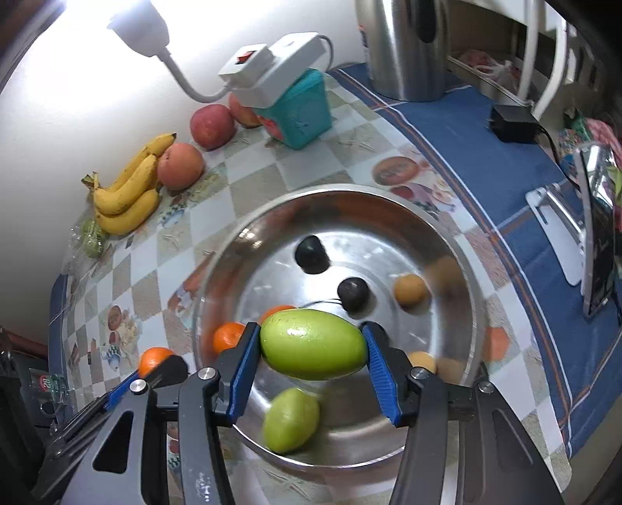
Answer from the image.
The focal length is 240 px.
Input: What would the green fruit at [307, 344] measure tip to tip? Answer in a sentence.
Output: From one end to the other, the green fruit at [307, 344] is roughly 4.9 cm.
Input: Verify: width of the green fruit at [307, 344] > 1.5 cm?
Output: Yes.
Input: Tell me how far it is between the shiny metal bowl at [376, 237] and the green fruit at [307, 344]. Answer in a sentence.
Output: The distance from the shiny metal bowl at [376, 237] to the green fruit at [307, 344] is 13.1 cm.
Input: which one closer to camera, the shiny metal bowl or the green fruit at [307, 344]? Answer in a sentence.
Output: For the shiny metal bowl versus the green fruit at [307, 344], closer to the camera is the green fruit.
